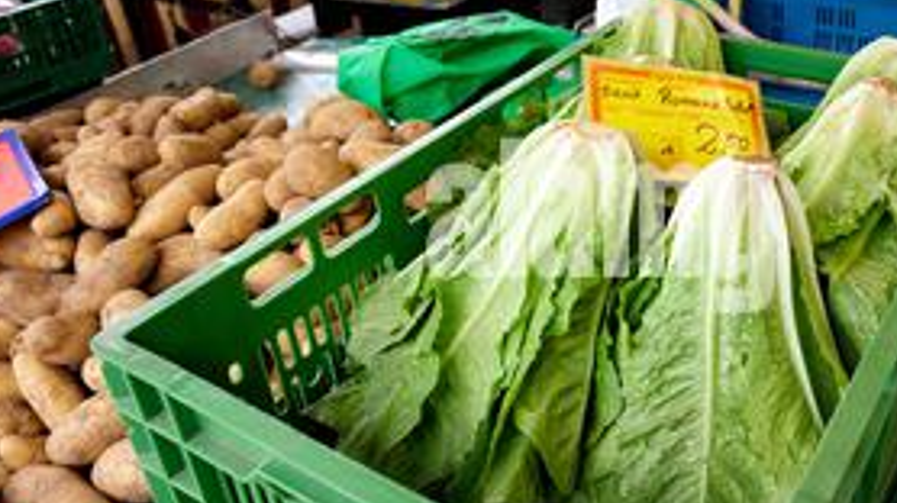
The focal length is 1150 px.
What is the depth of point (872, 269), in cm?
88.6
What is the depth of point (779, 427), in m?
0.80
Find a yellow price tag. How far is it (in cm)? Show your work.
Pixel: (679, 114)
Opposite edges: (585, 88), (766, 137)
Size in the image = sqrt((766 - 585)^2 + (137 - 88)^2) = 188 px
Physical size: about 15.6 cm
Depth = focal length * physical size / size in the image = 1150 * 15.6 / 188 = 95.4 cm
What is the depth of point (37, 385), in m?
1.08
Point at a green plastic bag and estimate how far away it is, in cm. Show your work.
Pixel: (443, 62)
Opposite edges: (340, 88), (572, 33)
Size in the image = sqrt((572 - 340)^2 + (88 - 33)^2) = 238 px
Physical size: about 30.0 cm
Depth = focal length * physical size / size in the image = 1150 * 30.0 / 238 = 145.0 cm
